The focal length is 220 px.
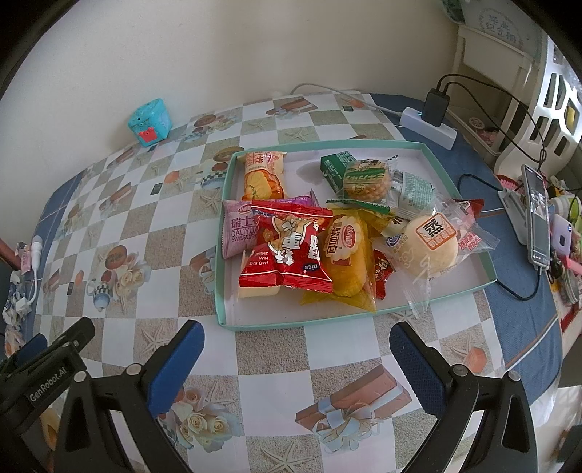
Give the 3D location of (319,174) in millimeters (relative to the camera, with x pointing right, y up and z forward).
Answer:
(33, 110, 285)

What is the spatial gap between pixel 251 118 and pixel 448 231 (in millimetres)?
406

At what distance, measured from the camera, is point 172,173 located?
0.322 metres

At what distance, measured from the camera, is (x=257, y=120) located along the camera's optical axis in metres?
0.374

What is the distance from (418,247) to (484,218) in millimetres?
209

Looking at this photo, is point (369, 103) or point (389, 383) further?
point (369, 103)

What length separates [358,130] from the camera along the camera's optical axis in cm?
33.6

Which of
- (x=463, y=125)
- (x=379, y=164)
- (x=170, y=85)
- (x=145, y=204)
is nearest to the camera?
(x=379, y=164)

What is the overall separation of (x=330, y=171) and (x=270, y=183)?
76mm

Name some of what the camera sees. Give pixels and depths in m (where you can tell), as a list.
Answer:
- shallow teal cardboard tray [400,296]
- heaped snack packets [327,237]: 0.195 m

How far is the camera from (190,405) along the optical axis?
6.57 inches

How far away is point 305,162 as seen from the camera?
298mm

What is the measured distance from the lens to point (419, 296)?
0.533 ft

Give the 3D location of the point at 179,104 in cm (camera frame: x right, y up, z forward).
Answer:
(-26.9, 35.5, 38.3)

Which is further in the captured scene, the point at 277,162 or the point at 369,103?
the point at 369,103

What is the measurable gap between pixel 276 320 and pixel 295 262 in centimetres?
6.8

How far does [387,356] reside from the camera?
0.180 metres

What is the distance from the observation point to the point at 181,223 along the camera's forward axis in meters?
0.269
